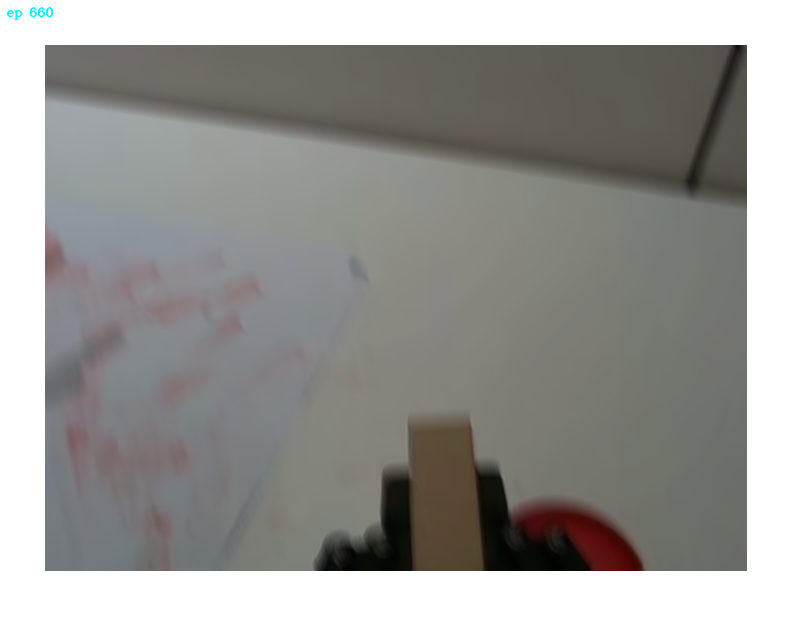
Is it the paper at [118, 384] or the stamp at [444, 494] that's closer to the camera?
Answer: stamp
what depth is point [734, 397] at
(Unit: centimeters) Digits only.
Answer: 26.7
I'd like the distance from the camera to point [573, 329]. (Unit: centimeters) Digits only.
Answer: 30.4
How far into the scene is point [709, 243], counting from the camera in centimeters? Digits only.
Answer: 32.7
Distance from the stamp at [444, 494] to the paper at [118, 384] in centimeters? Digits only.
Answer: 22.9
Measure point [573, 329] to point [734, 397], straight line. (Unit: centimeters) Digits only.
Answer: 8.3
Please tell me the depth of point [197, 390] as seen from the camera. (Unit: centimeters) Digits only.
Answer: 30.5
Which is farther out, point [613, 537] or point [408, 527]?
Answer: point [613, 537]
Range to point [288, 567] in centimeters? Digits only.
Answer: 24.0
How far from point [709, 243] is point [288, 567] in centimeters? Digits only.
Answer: 28.0
